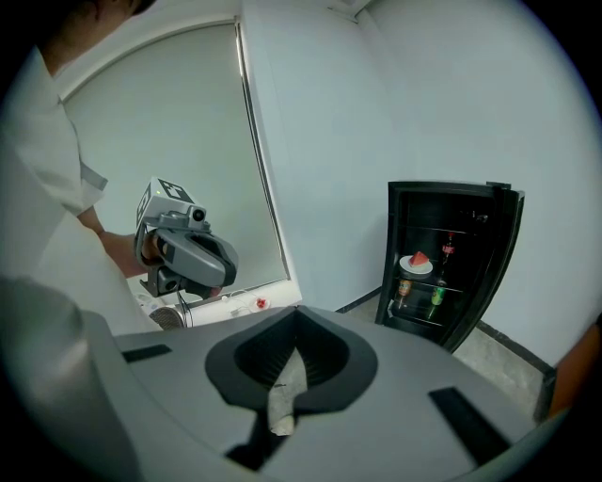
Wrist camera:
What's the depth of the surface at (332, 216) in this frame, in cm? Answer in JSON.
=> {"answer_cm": 82.3}
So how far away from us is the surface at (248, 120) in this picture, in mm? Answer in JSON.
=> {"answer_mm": 666}
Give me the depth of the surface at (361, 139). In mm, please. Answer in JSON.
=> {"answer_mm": 740}
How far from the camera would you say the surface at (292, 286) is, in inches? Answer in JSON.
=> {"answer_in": 39.4}
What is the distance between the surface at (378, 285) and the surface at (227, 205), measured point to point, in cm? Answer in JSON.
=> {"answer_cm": 139.2}
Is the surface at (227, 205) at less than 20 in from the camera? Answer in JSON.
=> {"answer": false}
